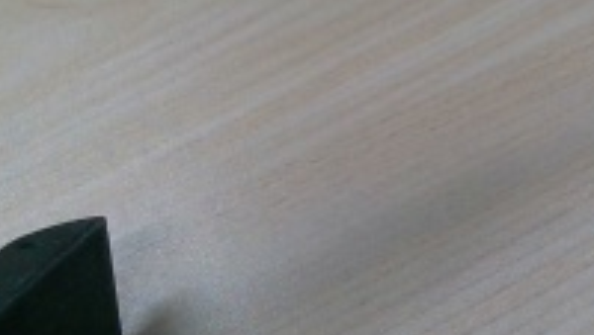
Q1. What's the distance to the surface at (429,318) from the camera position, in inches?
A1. 5.4

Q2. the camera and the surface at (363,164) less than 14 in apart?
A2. Yes

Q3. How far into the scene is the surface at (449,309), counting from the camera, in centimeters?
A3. 13.8

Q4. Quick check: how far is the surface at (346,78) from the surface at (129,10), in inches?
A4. 2.7

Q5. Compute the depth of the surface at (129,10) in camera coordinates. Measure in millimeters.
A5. 195

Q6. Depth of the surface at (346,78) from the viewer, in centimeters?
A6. 17.5

